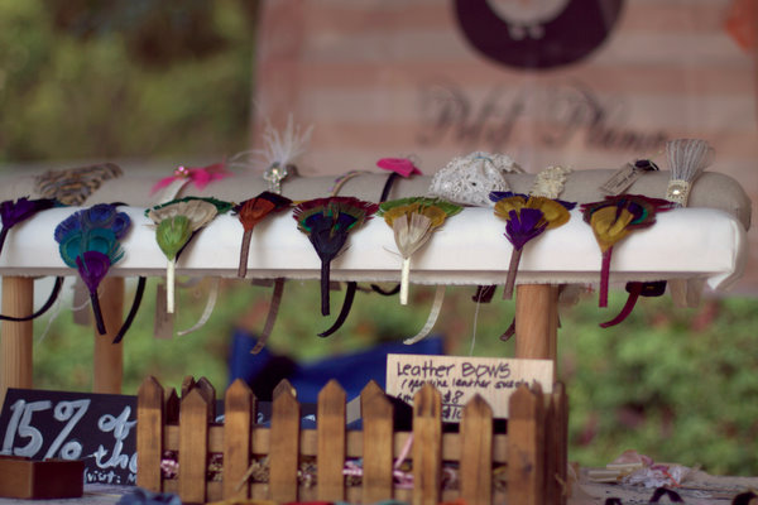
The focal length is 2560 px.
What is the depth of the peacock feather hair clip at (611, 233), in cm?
212.2
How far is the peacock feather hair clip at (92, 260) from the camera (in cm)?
226.0
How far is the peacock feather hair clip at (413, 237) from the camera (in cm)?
217.4
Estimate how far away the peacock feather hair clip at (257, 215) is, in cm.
221.4
